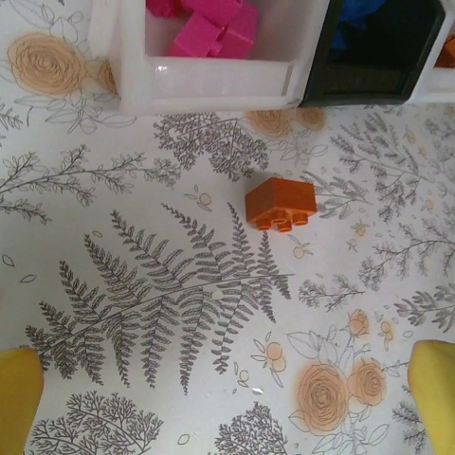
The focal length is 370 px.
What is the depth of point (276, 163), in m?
0.260
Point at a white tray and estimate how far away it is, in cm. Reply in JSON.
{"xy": [214, 81], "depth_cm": 20.6}
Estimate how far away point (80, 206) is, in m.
0.192
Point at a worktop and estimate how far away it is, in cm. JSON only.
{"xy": [100, 283], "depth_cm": 18.6}
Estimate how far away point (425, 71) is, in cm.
28.1
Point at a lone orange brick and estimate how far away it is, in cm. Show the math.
Pixel: (280, 201)
Endpoints: (245, 204), (316, 204)
Apparent size = 316 − 245 = 71 px
Real size ≈ 4.3 cm
Distance from the camera = focal length × real size / apparent size = 370 × 4.3 / 71 = 22.4 cm
